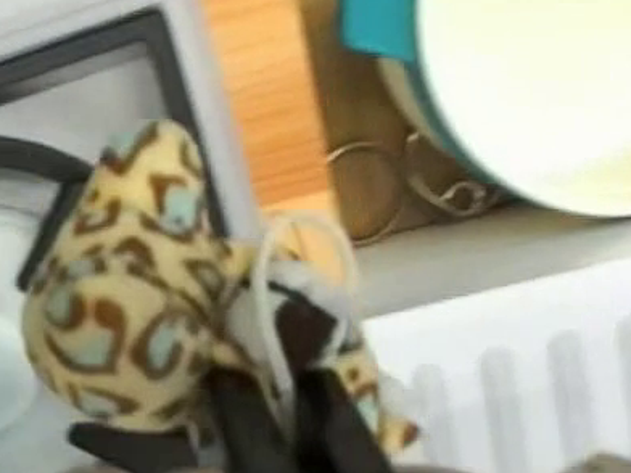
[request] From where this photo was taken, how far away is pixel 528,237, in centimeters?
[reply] 36.5 cm
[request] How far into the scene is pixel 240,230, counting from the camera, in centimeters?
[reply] 28.2 cm
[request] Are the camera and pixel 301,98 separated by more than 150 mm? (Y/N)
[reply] Y
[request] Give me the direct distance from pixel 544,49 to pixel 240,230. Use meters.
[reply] 0.153 m
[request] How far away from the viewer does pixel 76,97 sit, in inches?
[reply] 10.7 in
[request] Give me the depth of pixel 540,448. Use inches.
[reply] 12.8 in
